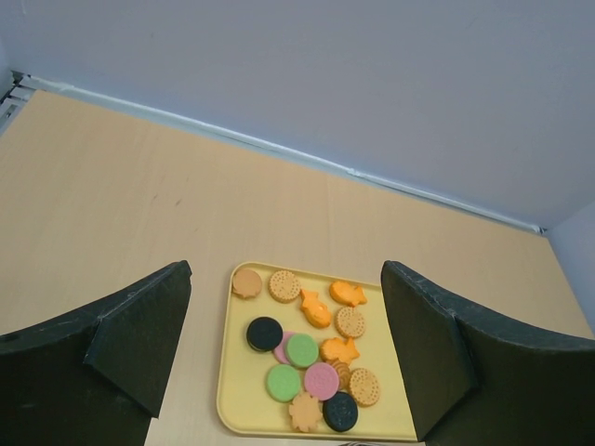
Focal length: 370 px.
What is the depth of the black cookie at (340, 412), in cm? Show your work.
Actual span ≈ 4.1 cm
Edges: (331, 398), (350, 427)
Apparent span = √((350 - 331)² + (427 - 398)²) = 35 px
Depth = focal length × actual span / apparent span = 370 × 4.1 / 35 = 43.3 cm
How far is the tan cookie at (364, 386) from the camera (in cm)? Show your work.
Actual span ≈ 4.6 cm
Edges: (364, 369), (364, 406)
Apparent span = 406 - 369 = 37 px
Depth = focal length × actual span / apparent span = 370 × 4.6 / 37 = 46.0 cm
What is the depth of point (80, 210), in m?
0.490
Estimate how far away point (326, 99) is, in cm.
63.7
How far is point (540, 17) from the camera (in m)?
0.517
